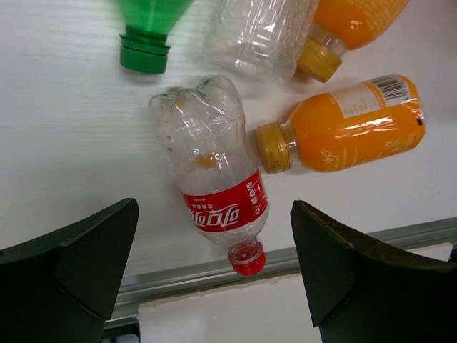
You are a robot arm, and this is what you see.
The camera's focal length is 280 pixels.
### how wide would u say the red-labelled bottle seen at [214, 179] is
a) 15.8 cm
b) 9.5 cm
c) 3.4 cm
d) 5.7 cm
d

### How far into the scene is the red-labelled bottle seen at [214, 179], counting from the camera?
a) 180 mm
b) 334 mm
a

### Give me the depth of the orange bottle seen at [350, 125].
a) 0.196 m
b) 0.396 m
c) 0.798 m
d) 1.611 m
a

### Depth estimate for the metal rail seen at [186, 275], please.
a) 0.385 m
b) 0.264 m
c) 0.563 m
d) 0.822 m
b

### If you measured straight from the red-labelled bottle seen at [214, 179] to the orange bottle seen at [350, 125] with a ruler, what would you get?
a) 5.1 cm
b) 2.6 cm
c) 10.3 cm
c

